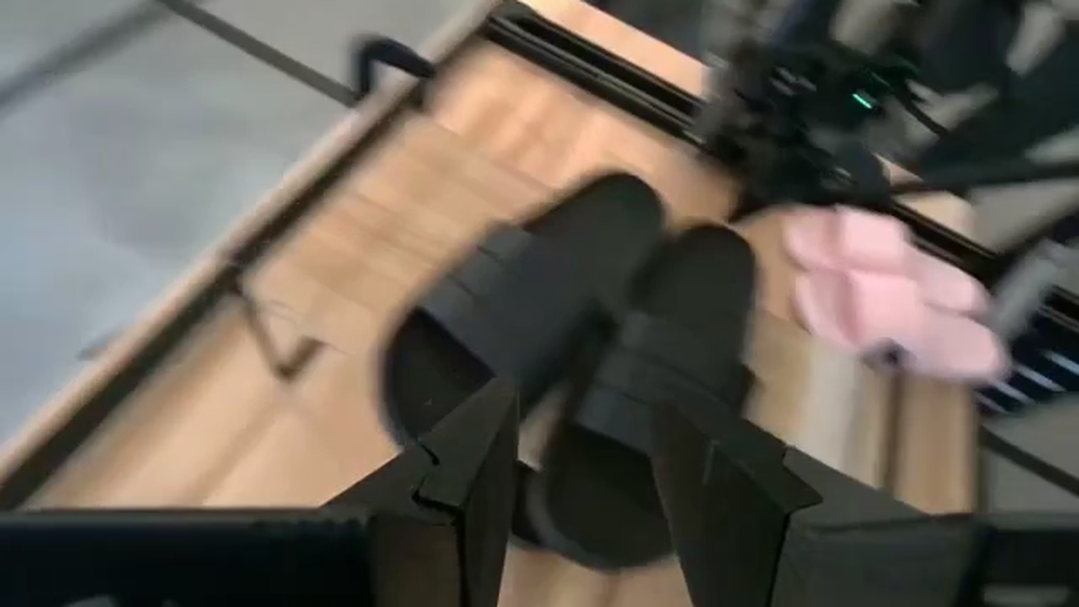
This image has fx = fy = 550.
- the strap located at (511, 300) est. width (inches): 3.1
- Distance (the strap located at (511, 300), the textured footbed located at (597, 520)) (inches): 4.9
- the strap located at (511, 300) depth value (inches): 11.9
